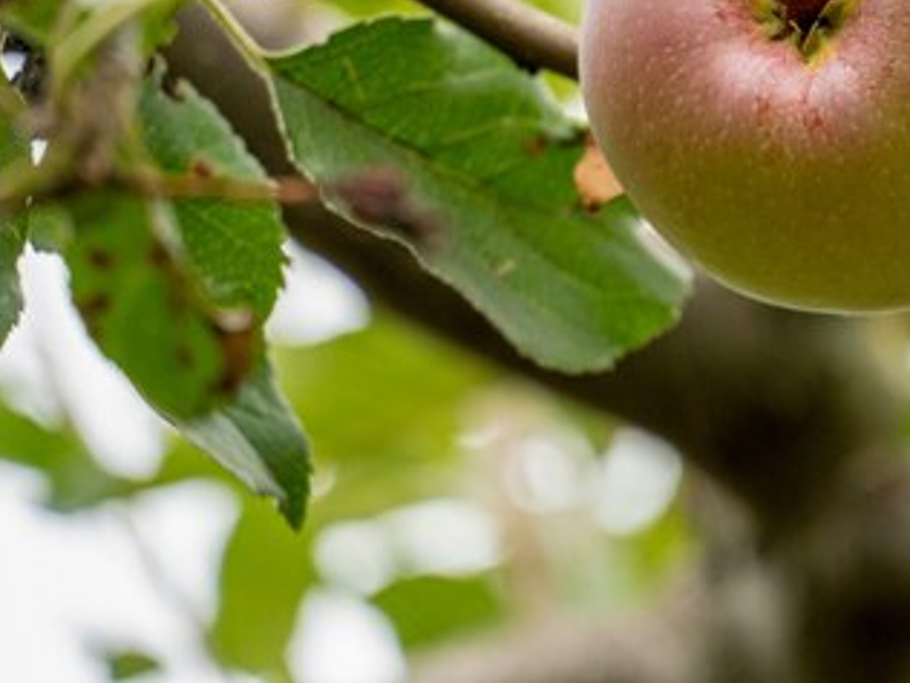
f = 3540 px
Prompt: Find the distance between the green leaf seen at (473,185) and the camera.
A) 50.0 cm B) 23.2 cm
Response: A

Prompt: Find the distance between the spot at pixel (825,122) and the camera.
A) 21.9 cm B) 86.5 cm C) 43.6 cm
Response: C

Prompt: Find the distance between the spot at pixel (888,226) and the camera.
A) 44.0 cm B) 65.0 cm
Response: A

